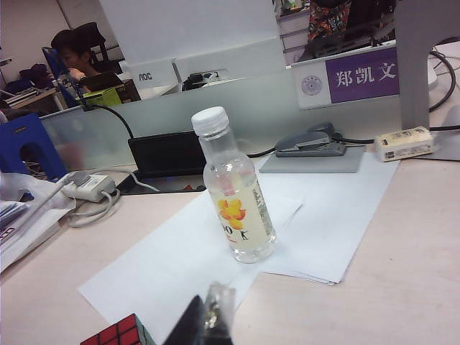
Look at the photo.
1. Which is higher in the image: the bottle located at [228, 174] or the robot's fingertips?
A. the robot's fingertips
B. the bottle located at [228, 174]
B. the bottle located at [228, 174]
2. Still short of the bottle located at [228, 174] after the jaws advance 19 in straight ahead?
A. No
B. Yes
A. No
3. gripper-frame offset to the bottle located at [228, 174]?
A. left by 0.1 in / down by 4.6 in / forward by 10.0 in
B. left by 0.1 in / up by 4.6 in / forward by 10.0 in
A. left by 0.1 in / down by 4.6 in / forward by 10.0 in
